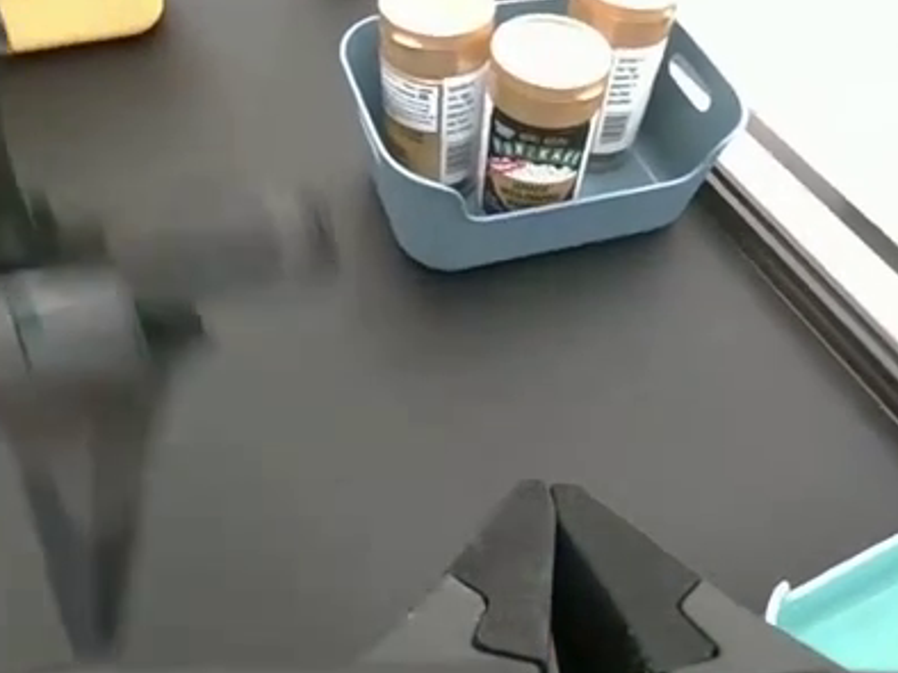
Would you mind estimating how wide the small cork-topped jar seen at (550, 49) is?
51 mm
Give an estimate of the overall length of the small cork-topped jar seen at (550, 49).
93 mm
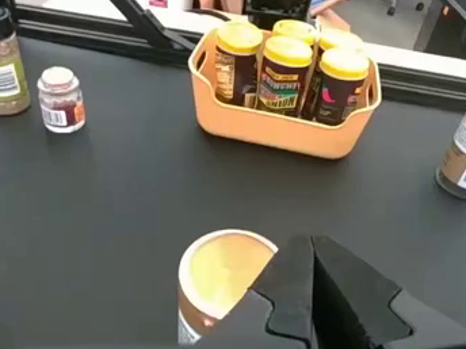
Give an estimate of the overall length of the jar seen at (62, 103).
66 mm
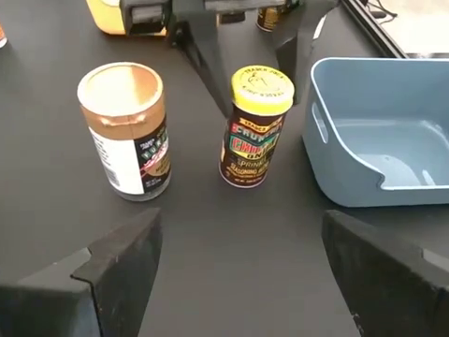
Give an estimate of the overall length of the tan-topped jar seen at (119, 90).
115 mm
